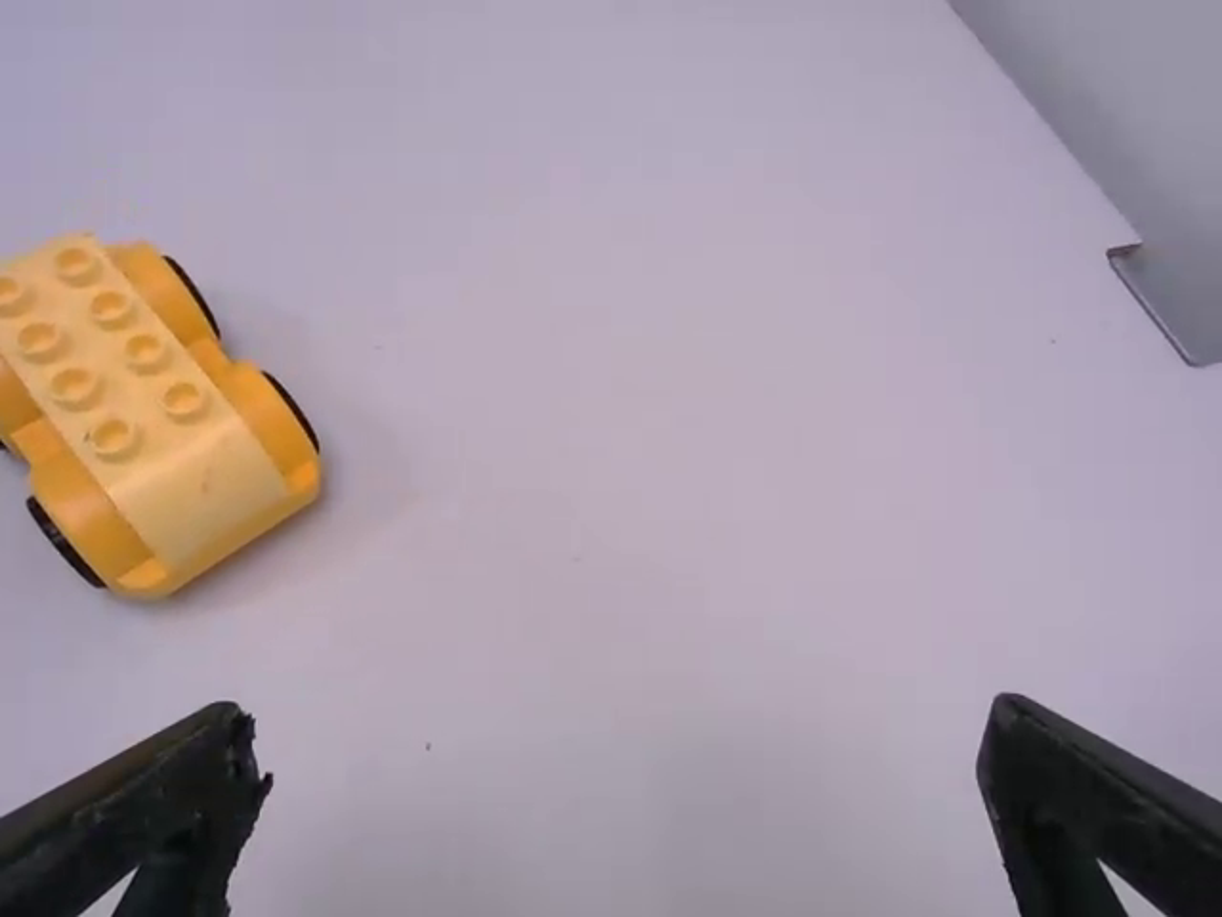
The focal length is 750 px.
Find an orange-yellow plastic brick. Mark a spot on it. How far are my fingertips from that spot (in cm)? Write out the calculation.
Where the fingertips would meet: at (618, 742), depth ≈ 9.5 cm
Orange-yellow plastic brick: at (163, 447), depth ≈ 16.5 cm
Ahead = object depth − fingertip depth = 16.5 − 9.5 = 7.0 cm
Right of the fingertips ≈ -10.0 cm
Down from the fingertips ≈ -3.9 cm
Distance = √(ahead² + right² + down²) = √(7.0² + (-10.0)² + (-3.9)²) = 12.8 cm
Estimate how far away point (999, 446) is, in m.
0.267
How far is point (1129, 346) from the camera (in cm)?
30.8
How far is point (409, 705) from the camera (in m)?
0.187
